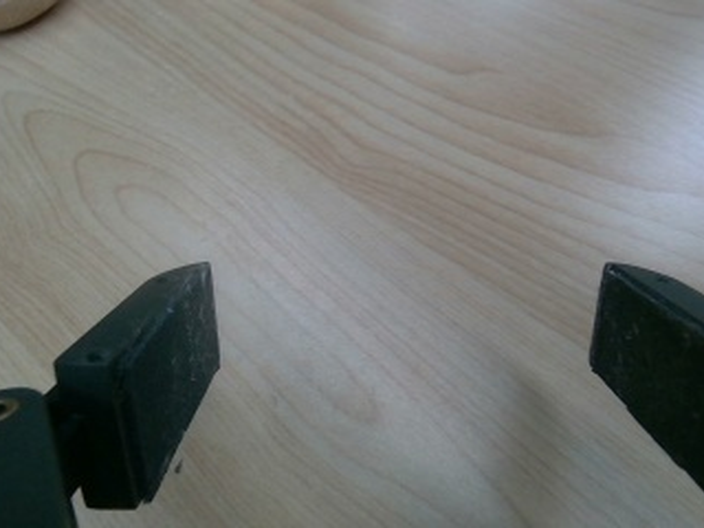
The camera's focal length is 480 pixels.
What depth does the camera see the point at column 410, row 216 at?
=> ~14.4 centimetres.
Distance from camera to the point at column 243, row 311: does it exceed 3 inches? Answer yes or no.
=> Yes.
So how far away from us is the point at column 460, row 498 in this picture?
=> ~10.3 centimetres.
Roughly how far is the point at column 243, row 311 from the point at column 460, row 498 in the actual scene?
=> ~6.9 centimetres.
